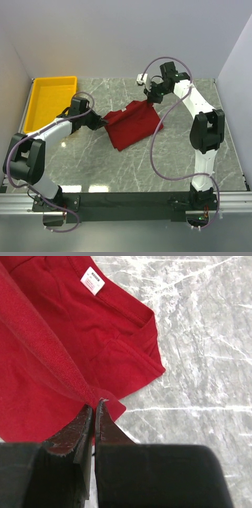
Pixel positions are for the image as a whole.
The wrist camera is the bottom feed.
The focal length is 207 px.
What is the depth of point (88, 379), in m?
0.265
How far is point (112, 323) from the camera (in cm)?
26.2
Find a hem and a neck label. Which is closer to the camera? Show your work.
Hem: pixel (36, 345), depth ≈ 12.9 cm
Neck label: pixel (92, 280), depth ≈ 24.9 cm
Depths: 12.9 < 24.9
Answer: hem
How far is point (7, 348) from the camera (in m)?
0.243
